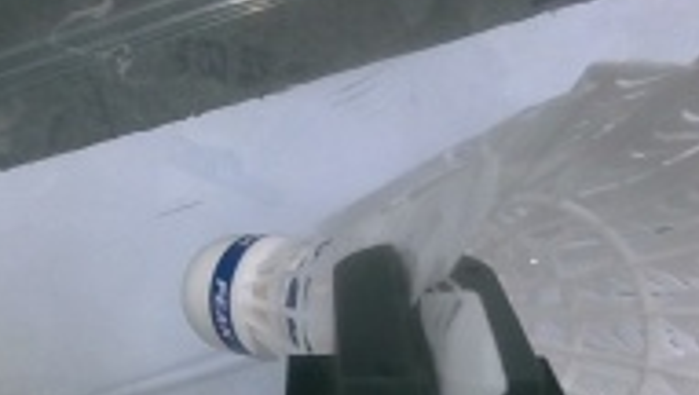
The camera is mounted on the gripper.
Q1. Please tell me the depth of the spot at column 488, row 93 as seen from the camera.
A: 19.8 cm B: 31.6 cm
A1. B

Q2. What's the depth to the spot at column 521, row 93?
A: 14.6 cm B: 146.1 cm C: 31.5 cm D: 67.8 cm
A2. C

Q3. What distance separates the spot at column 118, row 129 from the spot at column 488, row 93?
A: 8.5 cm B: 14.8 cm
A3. B

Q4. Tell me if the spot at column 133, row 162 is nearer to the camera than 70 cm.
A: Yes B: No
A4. A

